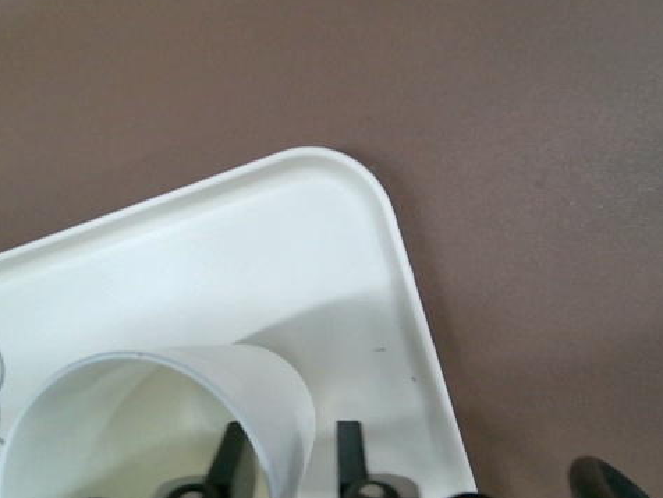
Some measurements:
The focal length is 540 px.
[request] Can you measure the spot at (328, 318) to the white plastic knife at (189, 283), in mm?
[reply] no white plastic knife in view
